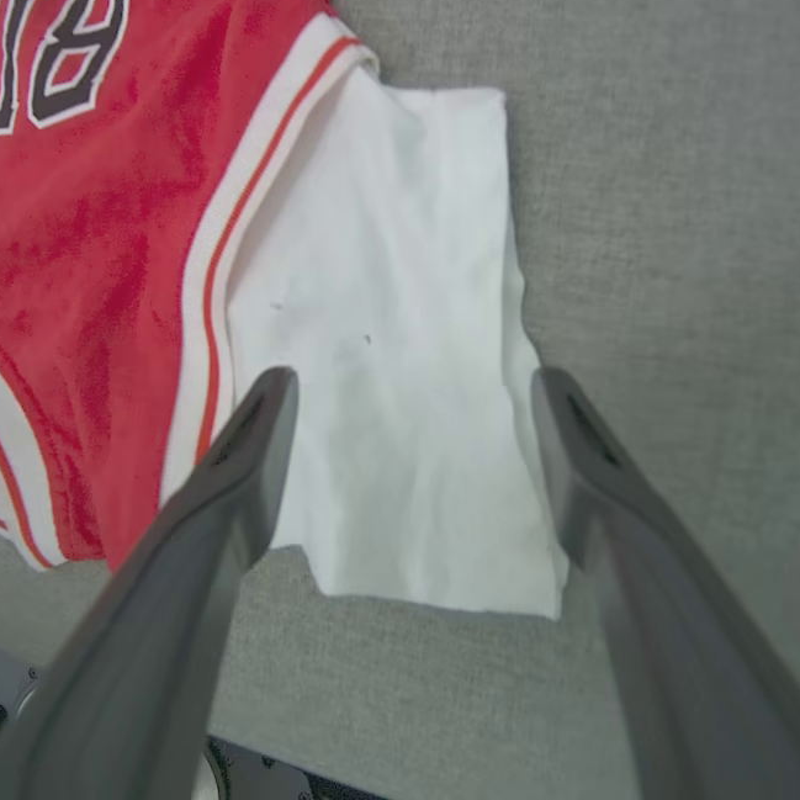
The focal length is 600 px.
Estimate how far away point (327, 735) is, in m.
0.164
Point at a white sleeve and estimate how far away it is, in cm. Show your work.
Position in the image: (377, 277)
Edge pixels: (347, 78), (418, 602)
Span in pixels = sqrt((418 - 347)^2 + (602 - 78)^2) = 529 px
Real span: about 13.8 cm
Distance = focal length * real span / span in pixels = 600 * 13.8 / 529 = 15.7 cm
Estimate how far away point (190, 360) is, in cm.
16.4
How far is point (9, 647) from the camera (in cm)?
20.1
